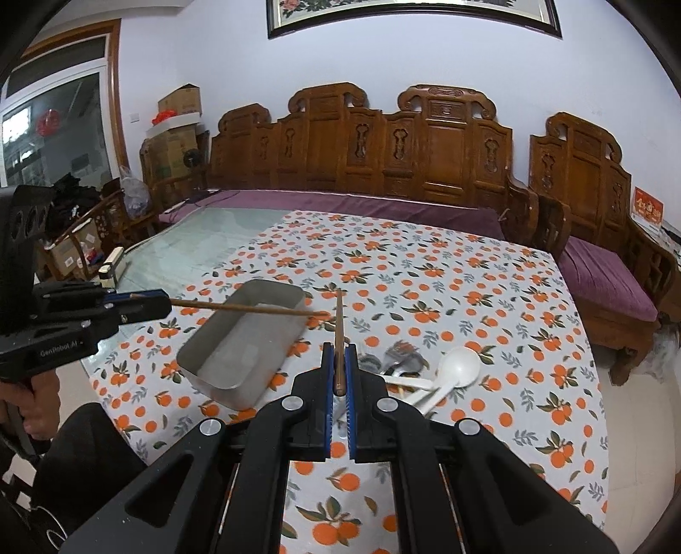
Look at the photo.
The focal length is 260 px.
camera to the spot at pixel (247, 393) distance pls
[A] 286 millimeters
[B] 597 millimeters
A

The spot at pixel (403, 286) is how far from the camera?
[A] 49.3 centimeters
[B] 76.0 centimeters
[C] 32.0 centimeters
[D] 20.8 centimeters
A

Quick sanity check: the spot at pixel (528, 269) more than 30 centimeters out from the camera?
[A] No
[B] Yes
B

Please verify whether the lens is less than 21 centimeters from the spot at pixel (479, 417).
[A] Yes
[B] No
B

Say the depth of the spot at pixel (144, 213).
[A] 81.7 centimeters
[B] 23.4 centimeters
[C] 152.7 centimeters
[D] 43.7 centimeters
C

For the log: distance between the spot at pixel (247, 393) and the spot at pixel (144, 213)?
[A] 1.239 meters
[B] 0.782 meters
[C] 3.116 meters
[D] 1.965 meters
D

